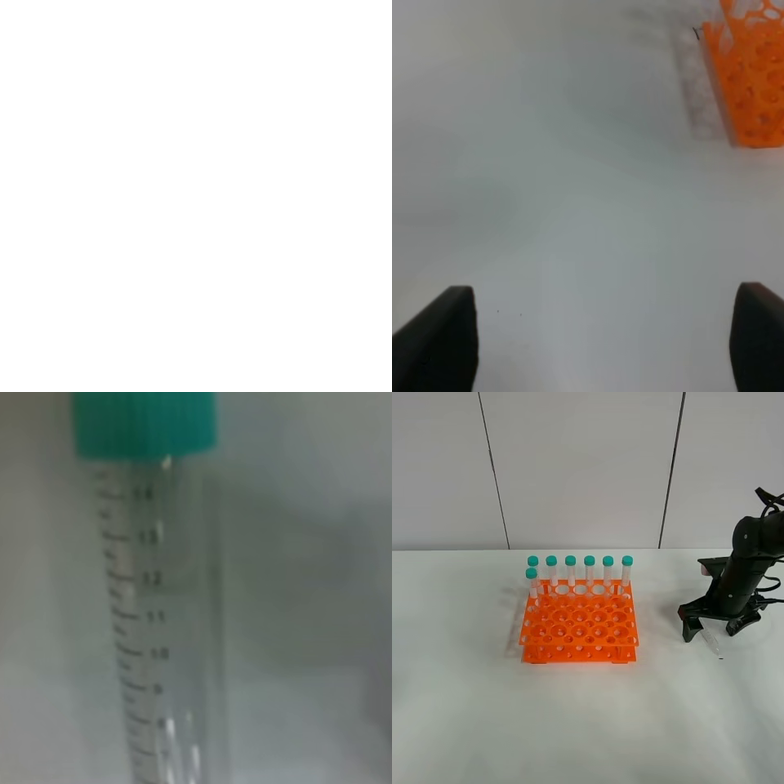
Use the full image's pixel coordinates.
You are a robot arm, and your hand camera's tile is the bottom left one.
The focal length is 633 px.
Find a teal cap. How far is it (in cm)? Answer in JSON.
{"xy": [144, 415], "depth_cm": 9.0}
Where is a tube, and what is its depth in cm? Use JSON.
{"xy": [164, 645], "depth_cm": 11.2}
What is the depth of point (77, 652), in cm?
11.5
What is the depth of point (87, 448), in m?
0.093
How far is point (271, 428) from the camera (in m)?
0.102
